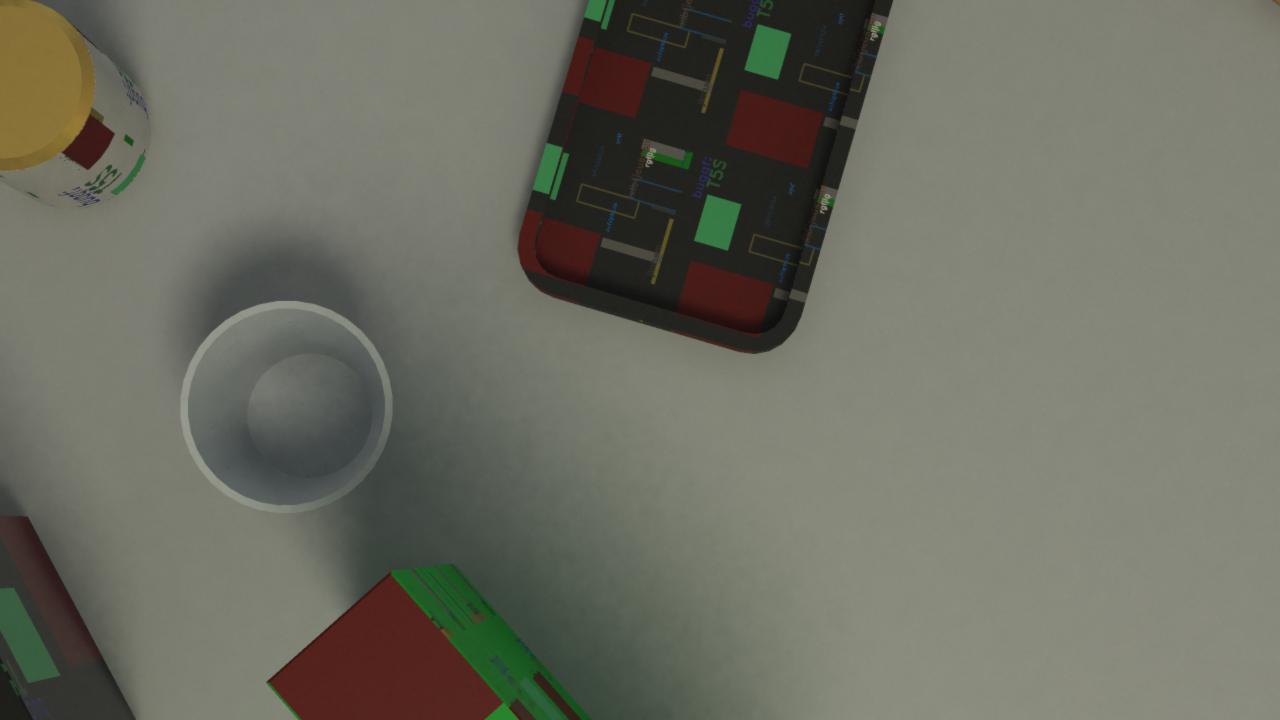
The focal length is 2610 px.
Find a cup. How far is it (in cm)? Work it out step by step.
Pixel: (286, 406)
Edges: (286, 301), (286, 512)
Apparent span = 512 - 301 = 211 px
True span ≈ 8.2 cm
Depth = focal length * true span / apparent span = 2610 * 8.2 / 211 = 101.4 cm
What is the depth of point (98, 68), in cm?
99.7
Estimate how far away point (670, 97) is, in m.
1.10
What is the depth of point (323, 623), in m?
1.09
